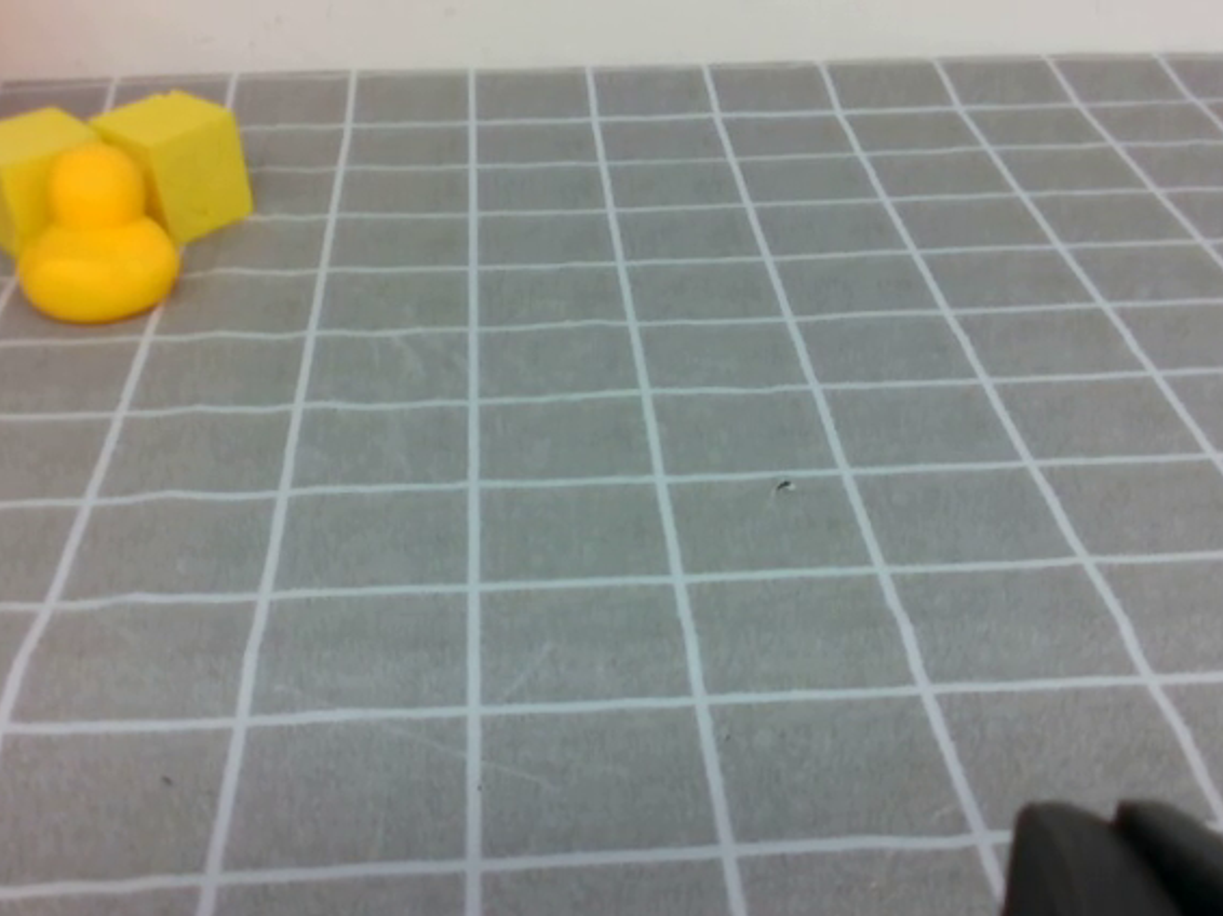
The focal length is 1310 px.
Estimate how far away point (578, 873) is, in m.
0.259
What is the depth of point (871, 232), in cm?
46.5
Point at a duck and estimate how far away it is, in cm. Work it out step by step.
Position in the image: (102, 264)
Edge pixels: (51, 165), (122, 318)
Size in the image = √((122 − 51)² + (318 − 165)²) = 169 px
Real size ≈ 5.1 cm
Depth = focal length × real size ÷ size in the image = 1310 × 5.1 ÷ 169 = 39.5 cm
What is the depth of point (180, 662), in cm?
30.0
